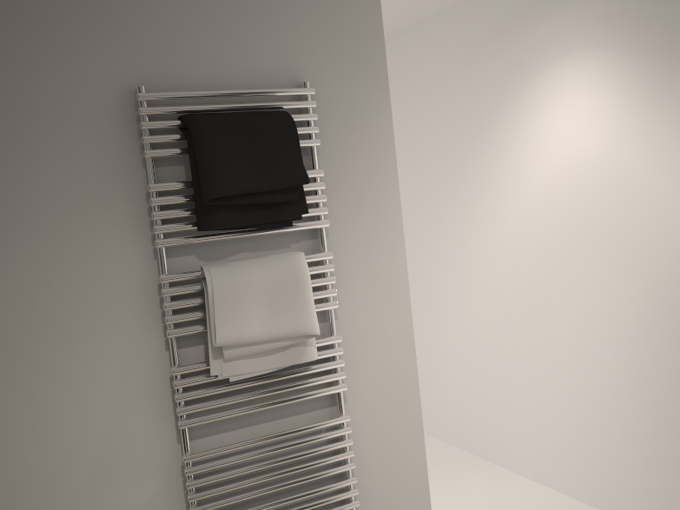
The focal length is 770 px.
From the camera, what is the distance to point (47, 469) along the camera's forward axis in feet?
6.15

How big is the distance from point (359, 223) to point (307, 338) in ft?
1.24

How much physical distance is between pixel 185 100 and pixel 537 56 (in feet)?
6.91

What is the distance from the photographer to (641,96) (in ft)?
9.93

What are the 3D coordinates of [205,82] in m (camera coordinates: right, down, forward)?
(-0.35, -0.45, 2.01)

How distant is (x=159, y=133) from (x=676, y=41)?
2.00 metres

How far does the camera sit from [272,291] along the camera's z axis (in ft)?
6.59

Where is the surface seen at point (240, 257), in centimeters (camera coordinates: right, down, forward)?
(-27, 1, 207)

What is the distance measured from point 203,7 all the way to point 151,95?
286 millimetres

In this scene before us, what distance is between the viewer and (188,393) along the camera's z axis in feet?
6.47

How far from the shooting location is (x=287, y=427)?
7.00 feet

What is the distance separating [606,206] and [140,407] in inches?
86.3

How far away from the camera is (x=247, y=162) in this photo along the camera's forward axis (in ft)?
6.36

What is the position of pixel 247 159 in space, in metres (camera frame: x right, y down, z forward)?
(-0.23, -0.24, 1.94)

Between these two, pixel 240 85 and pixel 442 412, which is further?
pixel 442 412

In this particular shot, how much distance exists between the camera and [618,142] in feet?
10.4

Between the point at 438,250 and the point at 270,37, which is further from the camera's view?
the point at 438,250

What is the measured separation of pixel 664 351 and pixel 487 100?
5.15ft

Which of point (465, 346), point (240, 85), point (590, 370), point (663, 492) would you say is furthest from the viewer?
point (465, 346)

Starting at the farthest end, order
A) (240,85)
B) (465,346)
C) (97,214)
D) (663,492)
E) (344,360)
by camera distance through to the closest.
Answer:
(465,346), (663,492), (344,360), (240,85), (97,214)

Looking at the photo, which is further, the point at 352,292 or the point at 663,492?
the point at 663,492

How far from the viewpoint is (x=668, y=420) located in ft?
10.2

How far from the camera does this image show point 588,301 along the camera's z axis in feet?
11.3
